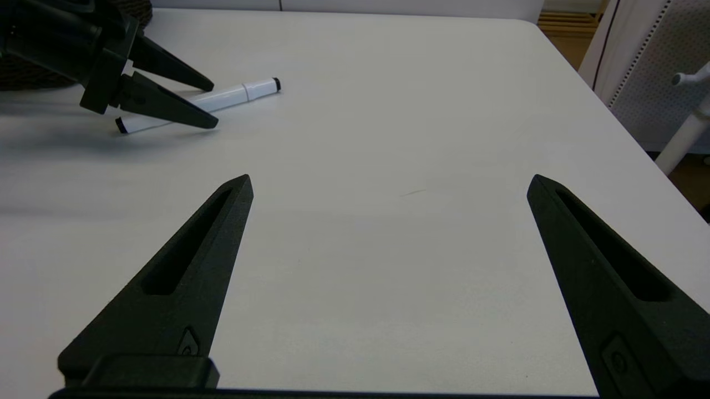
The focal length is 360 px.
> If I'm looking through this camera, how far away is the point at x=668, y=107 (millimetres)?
In camera coordinates, the point at x=668, y=107 has a depth of 1066 millimetres.
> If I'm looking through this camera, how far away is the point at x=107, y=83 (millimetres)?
In camera coordinates, the point at x=107, y=83 has a depth of 268 millimetres.
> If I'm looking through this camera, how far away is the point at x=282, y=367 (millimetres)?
In camera coordinates, the point at x=282, y=367 has a depth of 197 millimetres.
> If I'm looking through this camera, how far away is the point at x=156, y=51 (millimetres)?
In camera coordinates, the point at x=156, y=51 has a depth of 334 millimetres.
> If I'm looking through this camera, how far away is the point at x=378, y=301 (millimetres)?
In camera coordinates, the point at x=378, y=301 has a depth of 227 millimetres.
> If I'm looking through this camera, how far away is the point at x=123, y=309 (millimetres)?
In camera coordinates, the point at x=123, y=309 has a depth of 74 millimetres.
